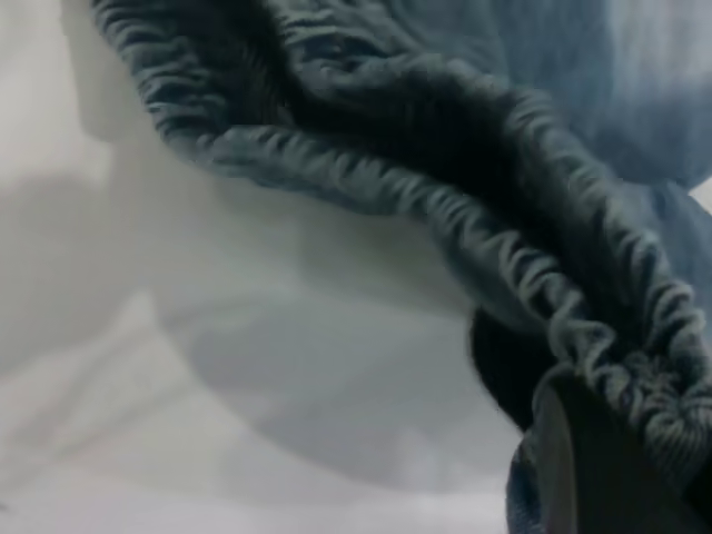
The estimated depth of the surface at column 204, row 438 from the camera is 11.5 in.
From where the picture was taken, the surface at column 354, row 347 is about 13.1 in away.
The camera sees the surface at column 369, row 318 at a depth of 13.2 in.
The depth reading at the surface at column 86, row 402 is 10.0 in.
